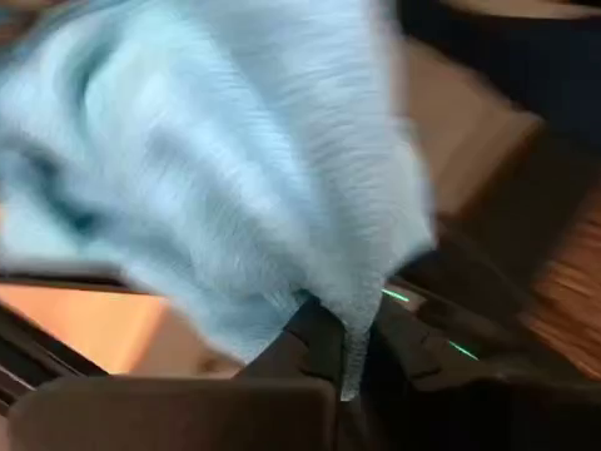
[request] Distance of the point at (218,132) from the lens?
[reply] 11.4 cm
[request] What distance separates the point at (426,361) from the camera?
[reply] 6.3 cm
[request] Compute the depth of the point at (284,142) in camera coordinates.
[reply] 10.5 cm
[request] What is the direct line distance between the point at (274,163) and the point at (105,41)?
[reply] 7.4 cm
[request] For this photo, is the point at (59,74) or the point at (274,163) closer to the camera?
[reply] the point at (274,163)
[request] For the point at (105,41) and the point at (273,259), how much farther from the camera is the first?
[reply] 2.4 cm
